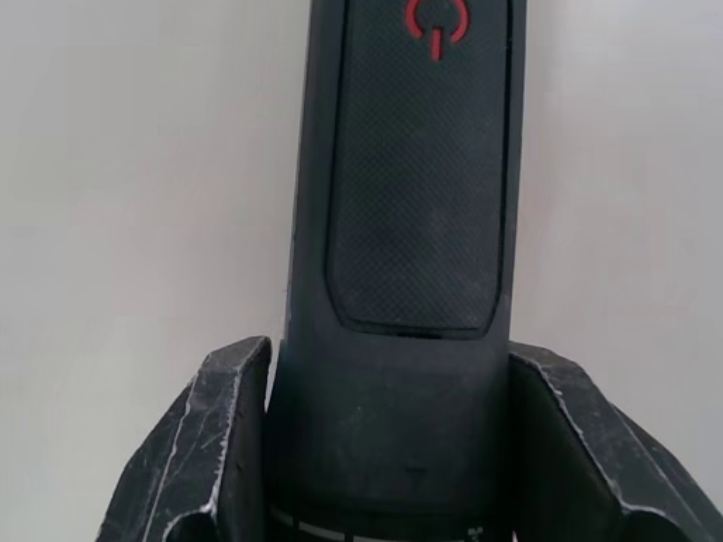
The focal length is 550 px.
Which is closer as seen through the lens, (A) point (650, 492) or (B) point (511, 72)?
(A) point (650, 492)

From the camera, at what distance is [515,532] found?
0.079m

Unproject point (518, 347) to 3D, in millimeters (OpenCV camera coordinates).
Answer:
(24, 12, 84)

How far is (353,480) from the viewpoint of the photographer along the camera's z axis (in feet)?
0.243

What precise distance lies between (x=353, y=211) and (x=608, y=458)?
0.044 metres

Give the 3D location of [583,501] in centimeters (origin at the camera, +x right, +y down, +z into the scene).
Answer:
(2.6, 2.7, 6.4)

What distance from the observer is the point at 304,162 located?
0.080 meters

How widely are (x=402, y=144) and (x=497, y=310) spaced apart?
0.088ft

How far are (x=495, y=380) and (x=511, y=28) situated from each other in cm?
5.1

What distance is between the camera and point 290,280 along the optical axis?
8.0 cm

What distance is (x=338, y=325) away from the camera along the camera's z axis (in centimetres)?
7.7

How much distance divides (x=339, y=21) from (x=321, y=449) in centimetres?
6.0

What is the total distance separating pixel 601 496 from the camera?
6.1 cm

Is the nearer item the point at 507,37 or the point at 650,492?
the point at 650,492

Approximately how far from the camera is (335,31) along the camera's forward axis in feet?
0.260

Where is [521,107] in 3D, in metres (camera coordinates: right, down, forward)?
(0.023, -0.024, 0.082)

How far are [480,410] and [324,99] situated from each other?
4.9 centimetres

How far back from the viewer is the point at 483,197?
3.12 inches

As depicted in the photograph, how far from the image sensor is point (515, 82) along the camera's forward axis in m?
0.082

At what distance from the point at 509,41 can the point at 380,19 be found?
0.019 meters
